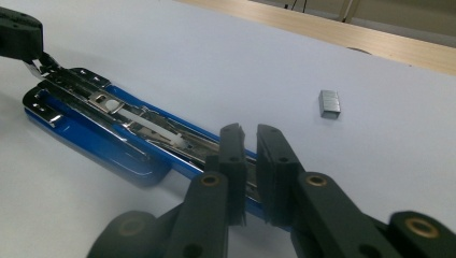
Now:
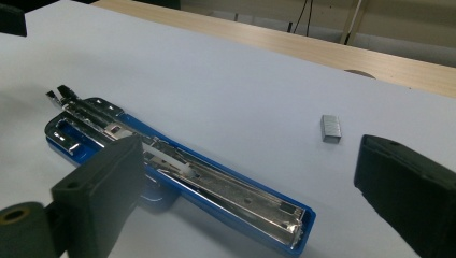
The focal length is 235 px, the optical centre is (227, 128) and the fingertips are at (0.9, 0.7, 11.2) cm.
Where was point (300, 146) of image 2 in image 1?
[298, 121]
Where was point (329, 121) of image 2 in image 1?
[329, 96]
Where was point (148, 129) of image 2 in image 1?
[136, 100]
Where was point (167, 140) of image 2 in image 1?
[156, 110]
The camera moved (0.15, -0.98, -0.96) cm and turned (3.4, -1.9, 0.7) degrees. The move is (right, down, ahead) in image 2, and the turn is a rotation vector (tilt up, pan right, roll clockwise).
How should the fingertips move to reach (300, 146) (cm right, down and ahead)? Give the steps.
In image 1: (298, 121)
Lens distortion: small
Without the rotation = (298, 121) rotated by (-3.4, 1.9, -0.7) degrees = (307, 134)
Disparity in y = 134 − 146 = -12 px
Pixels from centre = 134 − 128 = 6 px
Depth = (focal length × move down − pixels from centre × move ahead) / disparity = (235 × (-0.98) − 6 × (-0.96)) / (-12) = (-230.3 − (-5.76)) / (-12) = -224.54 / (-12) = 18.7 cm
Right of the camera = (x − centre x) × depth / focal length = (300 − 227) × 18.7 / 235 = 5.8 cm
Down from the camera = (y − centre y) × depth / focal length = (146 − 128) × 18.7 / 235 = 1.4 cm
From the fingertips = (right, down, depth) − fingertips = (5.8, 1.4, 18.7) − (0.9, 0.7, 11.2) = (4.9, 0.7, 7.5) cm
Is that point where the fingertips would close? no
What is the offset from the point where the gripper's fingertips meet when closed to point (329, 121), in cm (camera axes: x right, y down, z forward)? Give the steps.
In image 1: (329, 96)
Lens distortion: small
Without the rotation = (329, 96) rotated by (-3.4, 1.9, -0.7) degrees = (337, 108)
Disparity in y = 108 − 121 = -13 px
Pixels from centre = 108 − 128 = -20 px
Depth = (focal length × move down − pixels from centre × move ahead) / disparity = (235 × (-0.98) − (-20) × (-0.96)) / (-13) = (-230.3 − 19.2) / (-13) = -249.5 / (-13) = 19.2 cm
Right of the camera = (x − centre x) × depth / focal length = (329 − 227) × 19.2 / 235 = 8.3 cm
Down from the camera = (y − centre y) × depth / focal length = (121 − 128) × 19.2 / 235 = -0.6 cm
From the fingertips = (right, down, depth) − fingertips = (8.3, -0.6, 19.2) − (0.9, 0.7, 11.2) = (7.4, -1.3, 8.0) cm
Is that point where the fingertips would close? no
